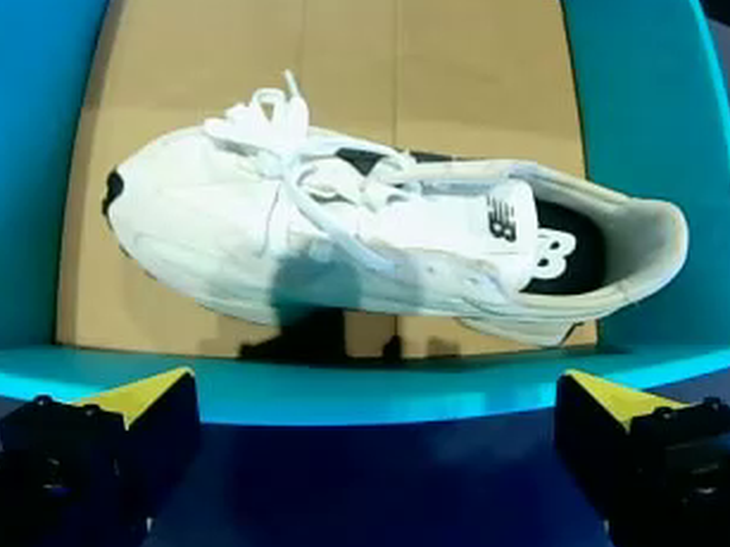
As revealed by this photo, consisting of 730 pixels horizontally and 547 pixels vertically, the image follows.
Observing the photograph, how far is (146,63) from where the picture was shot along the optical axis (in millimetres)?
283

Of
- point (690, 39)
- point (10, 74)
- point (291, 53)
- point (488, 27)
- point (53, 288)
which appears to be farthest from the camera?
point (488, 27)

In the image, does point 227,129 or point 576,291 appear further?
point 576,291

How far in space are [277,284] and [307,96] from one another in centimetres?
14.1

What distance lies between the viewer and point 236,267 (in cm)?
22.5

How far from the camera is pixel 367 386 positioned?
19.1 cm

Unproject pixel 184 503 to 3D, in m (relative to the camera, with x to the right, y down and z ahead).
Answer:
(-0.109, 0.144, 0.271)

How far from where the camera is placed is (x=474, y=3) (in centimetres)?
33.2

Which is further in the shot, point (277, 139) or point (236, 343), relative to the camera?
point (236, 343)

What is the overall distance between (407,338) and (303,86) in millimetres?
172

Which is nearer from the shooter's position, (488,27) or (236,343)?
(236,343)

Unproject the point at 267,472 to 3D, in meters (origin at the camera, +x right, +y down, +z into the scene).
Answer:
(-0.058, 0.121, 0.282)

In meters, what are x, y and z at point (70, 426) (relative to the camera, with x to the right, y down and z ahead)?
(-0.051, 0.029, 0.075)

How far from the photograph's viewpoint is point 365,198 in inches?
8.15

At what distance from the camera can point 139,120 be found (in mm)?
280

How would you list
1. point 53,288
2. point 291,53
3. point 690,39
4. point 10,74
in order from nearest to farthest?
point 10,74 → point 690,39 → point 53,288 → point 291,53

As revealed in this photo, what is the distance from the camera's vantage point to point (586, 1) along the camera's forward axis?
0.315 metres

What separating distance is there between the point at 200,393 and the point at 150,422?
6.8 centimetres

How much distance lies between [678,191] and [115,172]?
30.9 cm

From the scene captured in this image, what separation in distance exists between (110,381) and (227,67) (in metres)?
0.223

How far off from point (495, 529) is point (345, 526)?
4.02 inches

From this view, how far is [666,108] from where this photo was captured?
0.250 m

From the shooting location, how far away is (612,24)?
0.291 metres
